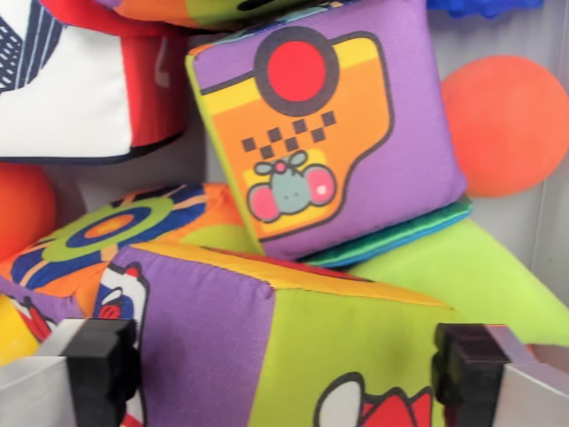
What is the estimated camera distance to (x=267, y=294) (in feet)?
0.275

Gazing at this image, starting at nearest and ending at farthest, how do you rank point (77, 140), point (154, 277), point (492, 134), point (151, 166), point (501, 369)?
point (501, 369), point (154, 277), point (77, 140), point (492, 134), point (151, 166)

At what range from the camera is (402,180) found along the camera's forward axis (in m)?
0.150

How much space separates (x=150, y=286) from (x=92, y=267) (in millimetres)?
46

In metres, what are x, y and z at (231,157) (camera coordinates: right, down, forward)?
(-0.019, -0.019, 0.147)

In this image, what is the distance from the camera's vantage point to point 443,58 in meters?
0.216

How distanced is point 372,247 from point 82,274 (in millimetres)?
97

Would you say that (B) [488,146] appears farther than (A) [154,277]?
Yes

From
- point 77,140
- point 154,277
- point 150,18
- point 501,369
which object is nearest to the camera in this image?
point 501,369

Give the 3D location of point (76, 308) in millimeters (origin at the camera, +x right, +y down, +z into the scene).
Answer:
(-63, 27, 135)

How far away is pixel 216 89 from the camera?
141 millimetres

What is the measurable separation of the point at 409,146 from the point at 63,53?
114 millimetres

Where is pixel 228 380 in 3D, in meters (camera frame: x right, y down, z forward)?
(-0.011, 0.030, 0.083)

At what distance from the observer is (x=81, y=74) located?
0.474 feet

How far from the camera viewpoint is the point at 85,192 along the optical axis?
0.235 metres

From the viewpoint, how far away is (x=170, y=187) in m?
0.213

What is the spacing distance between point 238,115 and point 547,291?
0.434 ft

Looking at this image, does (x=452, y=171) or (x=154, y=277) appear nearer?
(x=154, y=277)

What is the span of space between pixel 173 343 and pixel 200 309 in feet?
0.035

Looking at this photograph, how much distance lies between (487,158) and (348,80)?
0.073m

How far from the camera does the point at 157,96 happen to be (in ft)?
0.557

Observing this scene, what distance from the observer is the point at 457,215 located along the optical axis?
16.1 centimetres
